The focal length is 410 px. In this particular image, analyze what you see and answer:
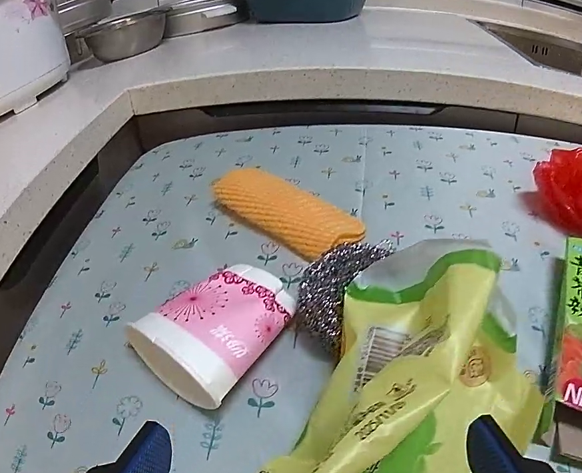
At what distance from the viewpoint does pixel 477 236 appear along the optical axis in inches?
11.94

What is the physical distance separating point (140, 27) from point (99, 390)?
2.122ft

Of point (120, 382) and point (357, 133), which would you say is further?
point (357, 133)

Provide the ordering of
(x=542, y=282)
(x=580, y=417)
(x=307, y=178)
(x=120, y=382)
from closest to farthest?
(x=580, y=417)
(x=120, y=382)
(x=542, y=282)
(x=307, y=178)

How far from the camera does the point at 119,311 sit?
28.1 centimetres

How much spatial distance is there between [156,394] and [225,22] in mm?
741

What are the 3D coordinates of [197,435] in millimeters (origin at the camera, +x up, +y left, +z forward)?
(-106, 53, 199)

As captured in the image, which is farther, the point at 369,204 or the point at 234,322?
the point at 369,204

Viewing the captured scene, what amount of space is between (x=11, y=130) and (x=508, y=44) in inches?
31.25

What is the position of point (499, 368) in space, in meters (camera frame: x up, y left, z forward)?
(-0.057, -0.095, 0.162)

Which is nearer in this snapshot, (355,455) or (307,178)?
(355,455)

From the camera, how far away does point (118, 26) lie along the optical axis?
0.614m

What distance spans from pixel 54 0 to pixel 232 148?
449 mm

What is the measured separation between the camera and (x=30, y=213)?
314mm

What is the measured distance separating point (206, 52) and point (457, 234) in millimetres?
471

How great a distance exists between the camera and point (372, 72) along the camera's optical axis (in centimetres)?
44.5

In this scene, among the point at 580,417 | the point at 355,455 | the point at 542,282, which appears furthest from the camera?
the point at 542,282

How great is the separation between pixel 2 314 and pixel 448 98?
51.0 centimetres

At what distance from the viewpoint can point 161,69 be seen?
0.533m

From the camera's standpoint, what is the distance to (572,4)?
2.589ft

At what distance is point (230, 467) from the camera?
18.3 centimetres

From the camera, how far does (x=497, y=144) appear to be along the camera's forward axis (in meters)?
0.428

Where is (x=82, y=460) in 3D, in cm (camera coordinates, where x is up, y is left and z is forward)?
(-12.3, 12.5, 19.0)
